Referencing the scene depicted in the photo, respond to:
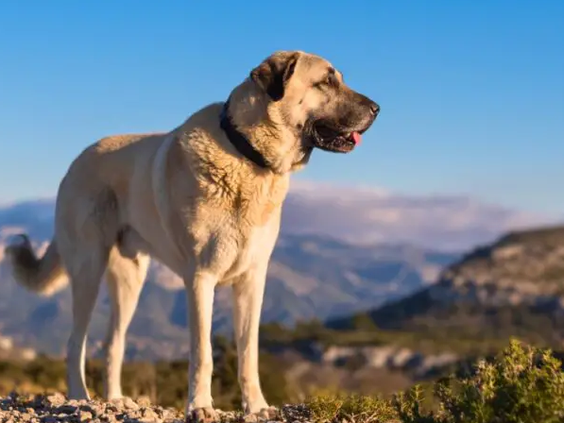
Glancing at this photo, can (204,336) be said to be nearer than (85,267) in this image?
Yes

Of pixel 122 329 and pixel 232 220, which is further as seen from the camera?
pixel 122 329

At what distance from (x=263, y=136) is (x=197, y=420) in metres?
2.25

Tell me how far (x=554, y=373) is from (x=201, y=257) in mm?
3049

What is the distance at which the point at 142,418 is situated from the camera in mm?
6371

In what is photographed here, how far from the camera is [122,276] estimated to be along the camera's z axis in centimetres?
921

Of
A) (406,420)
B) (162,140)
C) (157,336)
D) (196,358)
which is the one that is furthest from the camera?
(157,336)

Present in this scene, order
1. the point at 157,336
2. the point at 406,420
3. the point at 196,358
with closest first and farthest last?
the point at 406,420 → the point at 196,358 → the point at 157,336

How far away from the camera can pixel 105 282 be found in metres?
9.29

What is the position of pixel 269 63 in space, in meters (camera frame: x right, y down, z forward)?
(-0.09, -1.13, 7.20)

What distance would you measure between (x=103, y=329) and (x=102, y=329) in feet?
0.53

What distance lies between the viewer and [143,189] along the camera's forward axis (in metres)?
8.27

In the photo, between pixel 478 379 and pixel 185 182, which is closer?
pixel 478 379

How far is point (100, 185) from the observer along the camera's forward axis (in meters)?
8.96

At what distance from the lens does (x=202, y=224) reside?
726cm

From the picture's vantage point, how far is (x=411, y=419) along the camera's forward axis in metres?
5.60

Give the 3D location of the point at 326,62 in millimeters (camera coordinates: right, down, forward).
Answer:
(349, -1170, 7387)

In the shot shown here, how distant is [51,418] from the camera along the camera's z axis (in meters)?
6.80

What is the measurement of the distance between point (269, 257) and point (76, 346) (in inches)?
102

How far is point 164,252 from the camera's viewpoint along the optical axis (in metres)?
8.13

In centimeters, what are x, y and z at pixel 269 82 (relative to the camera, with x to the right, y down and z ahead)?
(-9, -98, 712)

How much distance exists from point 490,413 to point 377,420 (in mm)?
1461

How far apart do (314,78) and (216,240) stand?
1.46 m
